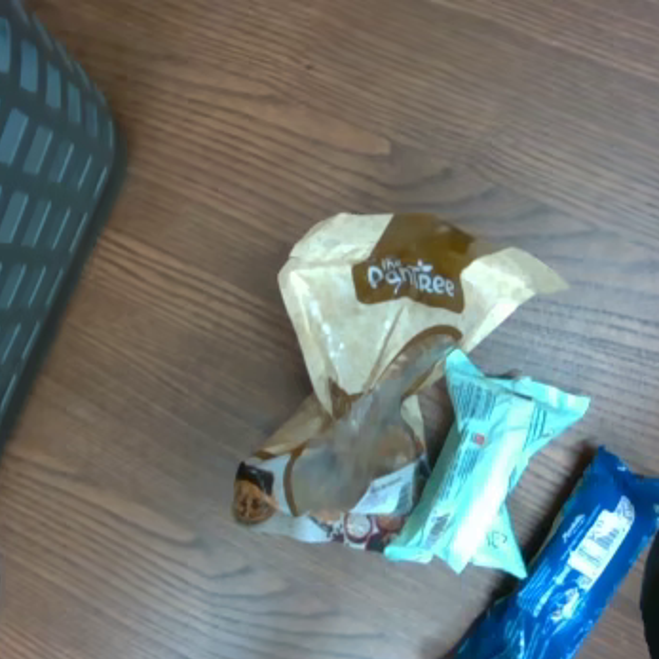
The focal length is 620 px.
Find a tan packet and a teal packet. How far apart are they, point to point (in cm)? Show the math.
Tan packet: at (399, 291), depth ≈ 31.2 cm
Teal packet: at (513, 411), depth ≈ 33.4 cm
Gap across the image ≈ 9.0 cm
Depth gap = 33.4 − 31.2 = 2.2 cm
Distance = √(gap across the image² + depth gap²) = √(9.0² + 2.2²) = 9.3 cm
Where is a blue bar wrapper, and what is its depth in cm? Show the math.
Pixel: (523, 644)
Edge pixels: (532, 565), (599, 612)
Span in pixels = √((599 − 532)² + (612 − 565)²) = 82 px
True span ≈ 4.3 cm
Distance from the camera = focal length × true span / span in pixels = 620 × 4.3 / 82 = 32.5 cm
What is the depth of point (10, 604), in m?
0.435
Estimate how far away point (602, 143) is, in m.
0.363
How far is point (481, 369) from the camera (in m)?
0.378
